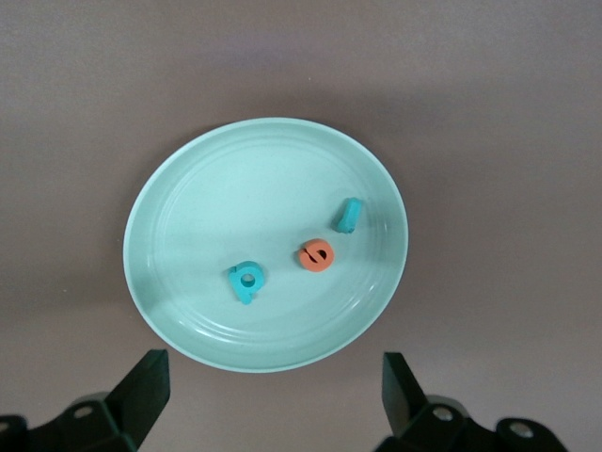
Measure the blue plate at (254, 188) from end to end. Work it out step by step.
Physical size ≈ 19.5 cm
Edge pixels: (124, 244), (406, 244)
Size in the image = 406 - 124 = 282 px
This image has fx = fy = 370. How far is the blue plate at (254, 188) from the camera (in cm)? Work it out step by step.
Depth = focal length × physical size / size in the image = 370 × 19.5 / 282 = 25.6 cm
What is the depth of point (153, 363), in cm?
13.5
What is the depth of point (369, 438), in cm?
38.6
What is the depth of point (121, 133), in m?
0.228
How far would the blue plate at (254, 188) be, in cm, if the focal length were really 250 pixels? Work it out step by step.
Depth = focal length × physical size / size in the image = 250 × 19.5 / 282 = 17.3 cm
